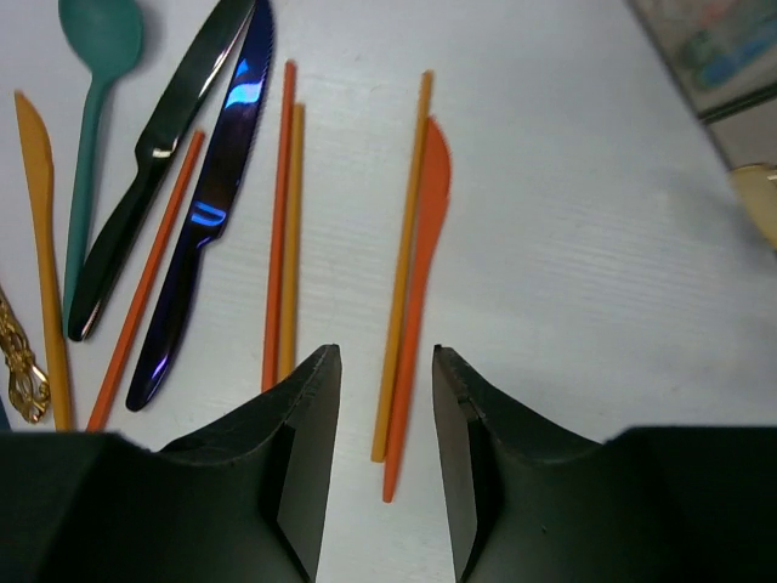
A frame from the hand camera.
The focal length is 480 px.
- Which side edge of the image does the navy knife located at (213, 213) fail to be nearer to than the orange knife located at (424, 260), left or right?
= right
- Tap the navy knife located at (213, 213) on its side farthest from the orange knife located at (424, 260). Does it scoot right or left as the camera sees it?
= right
